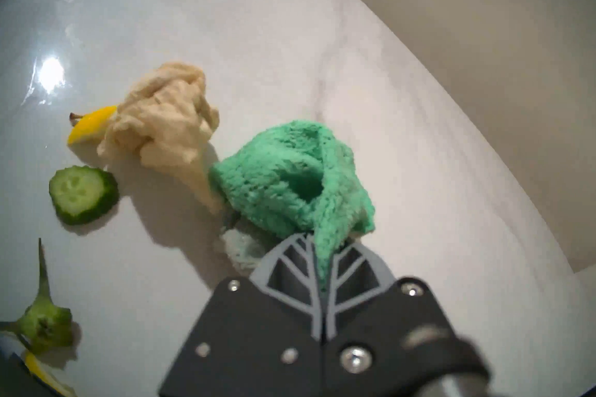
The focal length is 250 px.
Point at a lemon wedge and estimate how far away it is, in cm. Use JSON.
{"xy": [90, 128], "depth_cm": 9.9}
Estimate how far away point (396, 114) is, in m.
0.34
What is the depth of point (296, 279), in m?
0.08
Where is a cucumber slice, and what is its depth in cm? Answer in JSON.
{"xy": [83, 192], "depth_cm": 8.8}
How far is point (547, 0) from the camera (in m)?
0.54
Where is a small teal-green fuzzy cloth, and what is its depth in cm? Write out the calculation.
Location: (293, 181)
Edges: (250, 141), (352, 231)
Size in pixels = √((352 − 250)² + (231 − 141)²) = 136 px
True size ≈ 6.1 cm
Distance = focal length × true size ÷ size in pixels = 250 × 6.1 ÷ 136 = 11.2 cm
